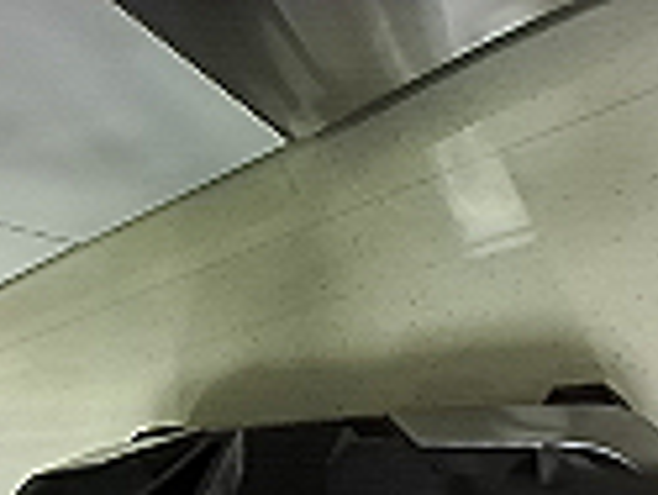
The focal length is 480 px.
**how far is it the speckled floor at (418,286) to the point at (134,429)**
57.7 cm

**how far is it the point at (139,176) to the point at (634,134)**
68.0 cm

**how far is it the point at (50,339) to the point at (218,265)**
47.0 cm

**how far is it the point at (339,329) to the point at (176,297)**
33.6 cm

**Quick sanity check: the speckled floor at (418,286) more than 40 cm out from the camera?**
Yes

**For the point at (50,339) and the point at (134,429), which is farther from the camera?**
The point at (50,339)

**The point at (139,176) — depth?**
72.1 cm

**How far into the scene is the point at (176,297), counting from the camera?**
87.1 cm

